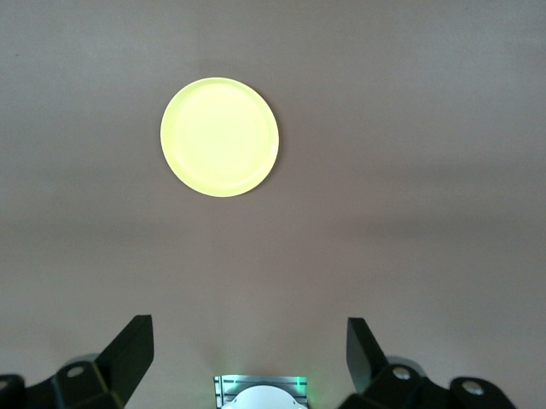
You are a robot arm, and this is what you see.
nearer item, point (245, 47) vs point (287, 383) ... Point (245, 47)
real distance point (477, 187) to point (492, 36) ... 9 inches
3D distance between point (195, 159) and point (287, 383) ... 20 inches
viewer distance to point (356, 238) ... 23 inches
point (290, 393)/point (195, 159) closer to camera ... Point (195, 159)
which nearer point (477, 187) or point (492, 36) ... Point (492, 36)
